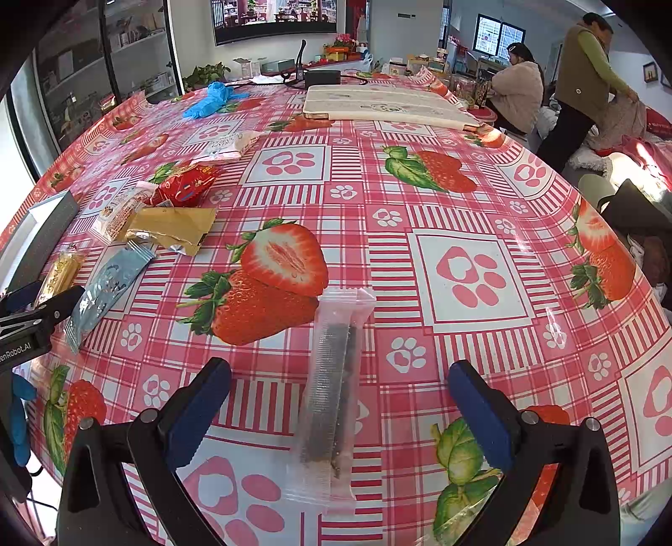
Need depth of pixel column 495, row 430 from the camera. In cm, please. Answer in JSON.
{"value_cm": 6.1}
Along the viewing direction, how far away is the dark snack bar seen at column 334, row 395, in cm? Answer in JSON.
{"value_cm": 10.4}
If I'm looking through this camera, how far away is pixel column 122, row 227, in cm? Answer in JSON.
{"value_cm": 15.4}
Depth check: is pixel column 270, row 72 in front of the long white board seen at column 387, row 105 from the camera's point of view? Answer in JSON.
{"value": false}
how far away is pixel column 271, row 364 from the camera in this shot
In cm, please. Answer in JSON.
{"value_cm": 11.3}
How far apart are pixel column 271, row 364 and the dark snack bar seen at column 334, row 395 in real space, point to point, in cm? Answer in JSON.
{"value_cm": 3.2}
